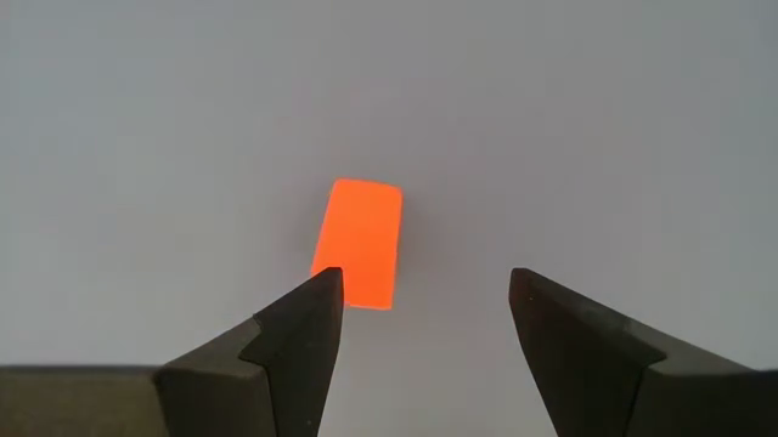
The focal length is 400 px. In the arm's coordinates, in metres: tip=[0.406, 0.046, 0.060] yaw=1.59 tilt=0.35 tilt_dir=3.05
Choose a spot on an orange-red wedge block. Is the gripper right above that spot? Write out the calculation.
Orange-red wedge block: pixel (360, 226)
Going straight down, the gripper lands at: (409, 264)
Gap right in the image ~ -0.021 m
Gap up in the image ~ 0.017 m
Image right, in the arm's axes = (cos(yaw), sin(yaw)) = (cos(1.59), sin(1.59)) = (-0.019, 1.000)
Image up, in the arm's axes = (-sin(yaw), cos(yaw)) = (-1.000, -0.019)
Move = gap right * image right + gap up * image up = -0.021 * (-0.019, 1.000) + 0.017 * (-1.000, -0.019) = (-0.017, -0.021) m
Goal = tip + move = (0.406, 0.046) + (-0.017, -0.021) = (0.389, 0.025) m
Distance to move = sqrt((-0.017)**2 + (-0.021)**2) = 0.027 m
Lined up (within 0.02 m)? 0.027 >= 0.02, so no
